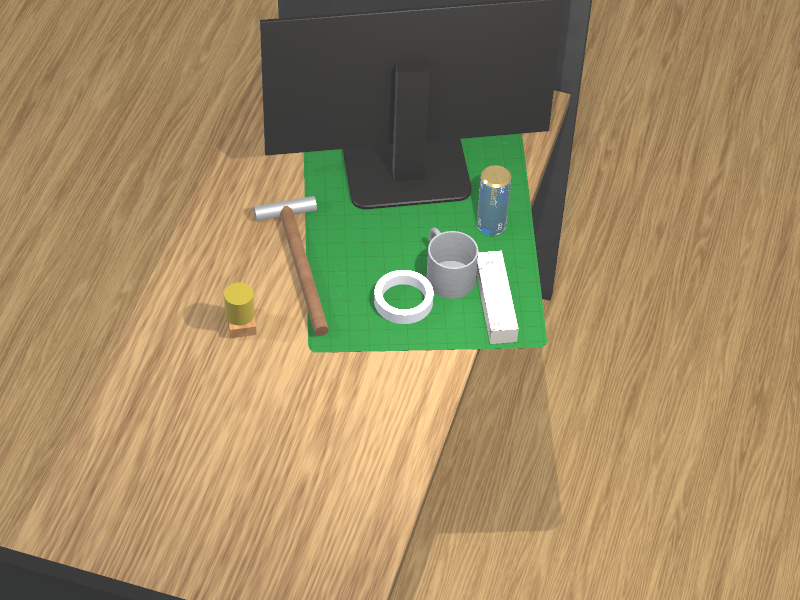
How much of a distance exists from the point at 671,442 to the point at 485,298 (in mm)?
827

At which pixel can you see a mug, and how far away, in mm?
(451, 263), 3478 mm

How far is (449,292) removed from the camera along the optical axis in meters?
3.419

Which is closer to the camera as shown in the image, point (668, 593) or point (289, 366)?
point (289, 366)

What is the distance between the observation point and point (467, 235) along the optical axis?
3.420m

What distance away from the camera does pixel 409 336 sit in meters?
3.376

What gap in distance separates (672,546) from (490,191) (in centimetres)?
89.2

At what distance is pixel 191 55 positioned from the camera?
4.728m

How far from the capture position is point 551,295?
14.012 feet

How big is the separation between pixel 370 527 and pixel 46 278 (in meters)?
1.412

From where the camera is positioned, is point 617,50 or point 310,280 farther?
point 617,50

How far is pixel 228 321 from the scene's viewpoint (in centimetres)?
335.8

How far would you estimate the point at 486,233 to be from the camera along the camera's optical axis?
138.58 inches

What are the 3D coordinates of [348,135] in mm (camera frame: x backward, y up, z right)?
(-3520, 292, -92)

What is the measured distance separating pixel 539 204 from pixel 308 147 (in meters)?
0.697

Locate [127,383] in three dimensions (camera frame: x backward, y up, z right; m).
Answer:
(-3.297, -0.139, -0.454)

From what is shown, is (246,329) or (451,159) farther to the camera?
(451,159)

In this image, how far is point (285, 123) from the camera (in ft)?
11.397

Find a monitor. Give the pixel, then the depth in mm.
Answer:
(408,90), 3418 mm
